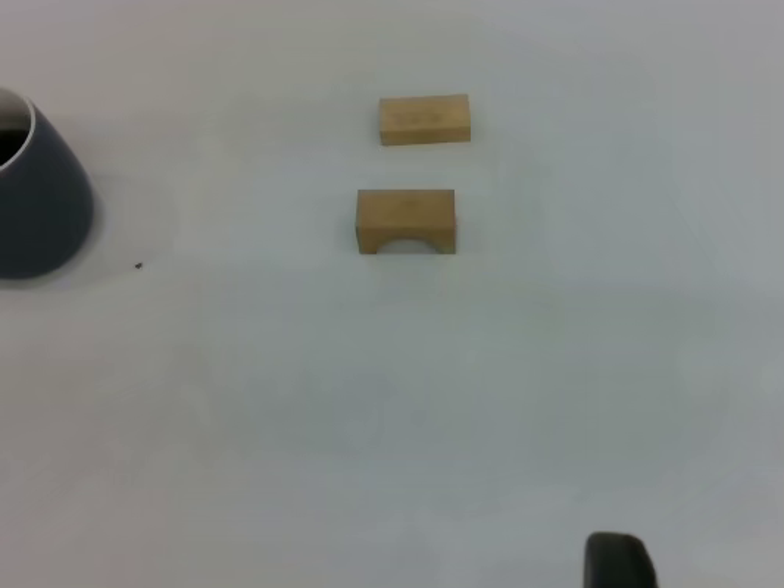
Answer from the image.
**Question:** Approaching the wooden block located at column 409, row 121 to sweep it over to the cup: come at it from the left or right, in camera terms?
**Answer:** Right

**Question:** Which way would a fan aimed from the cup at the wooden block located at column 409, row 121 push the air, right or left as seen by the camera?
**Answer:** Right

